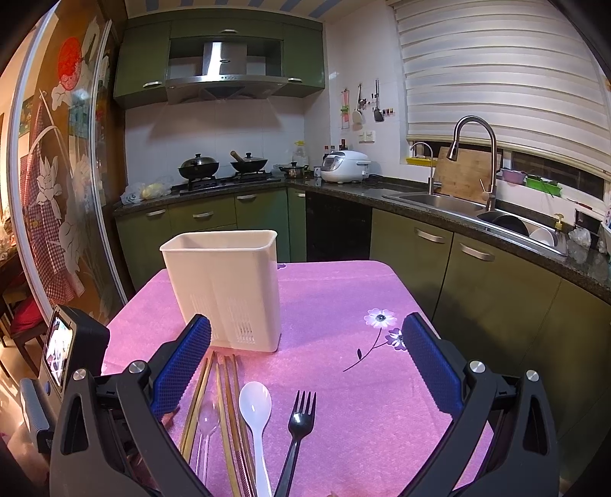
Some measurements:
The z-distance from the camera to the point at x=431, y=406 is 8 inches.
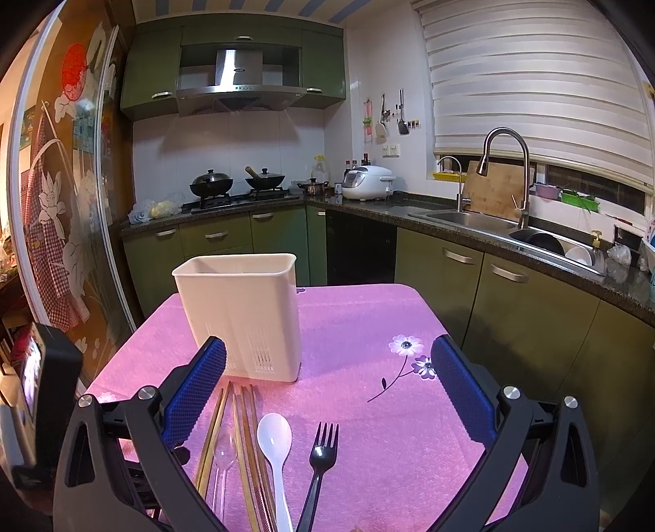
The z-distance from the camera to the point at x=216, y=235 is 59 inches.
